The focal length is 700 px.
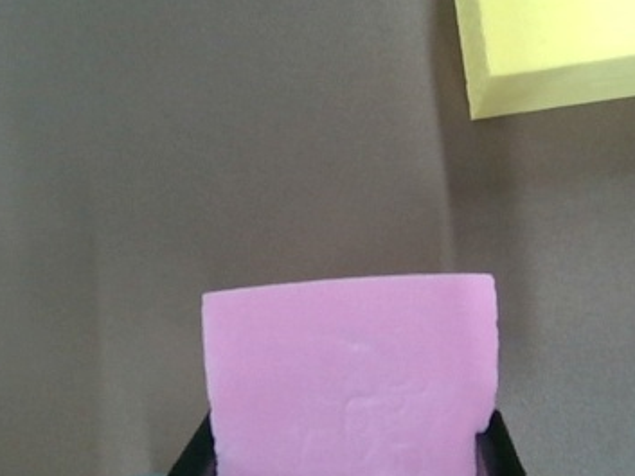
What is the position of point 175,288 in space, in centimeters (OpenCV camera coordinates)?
(-4.1, 1.4, 21.1)

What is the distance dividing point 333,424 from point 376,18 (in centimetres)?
11.8

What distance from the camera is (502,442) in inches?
5.50

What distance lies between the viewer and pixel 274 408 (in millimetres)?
142

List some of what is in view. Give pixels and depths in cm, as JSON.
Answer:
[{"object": "pink block", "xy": [351, 439], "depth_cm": 14.1}]

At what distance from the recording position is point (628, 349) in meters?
0.191

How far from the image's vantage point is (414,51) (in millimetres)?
199

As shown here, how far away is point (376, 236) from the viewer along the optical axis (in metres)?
0.201

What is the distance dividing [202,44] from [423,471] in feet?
0.446

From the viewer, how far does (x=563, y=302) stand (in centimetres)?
19.3

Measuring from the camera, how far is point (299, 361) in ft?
0.466

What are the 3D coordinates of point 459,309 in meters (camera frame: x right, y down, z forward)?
(0.030, 0.015, 0.144)

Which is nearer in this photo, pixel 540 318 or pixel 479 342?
pixel 479 342

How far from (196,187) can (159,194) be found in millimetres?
11

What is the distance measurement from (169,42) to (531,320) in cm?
13.3

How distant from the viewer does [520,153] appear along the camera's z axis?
0.195m

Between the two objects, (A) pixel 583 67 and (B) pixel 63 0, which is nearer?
(A) pixel 583 67

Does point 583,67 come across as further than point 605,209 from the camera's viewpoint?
No
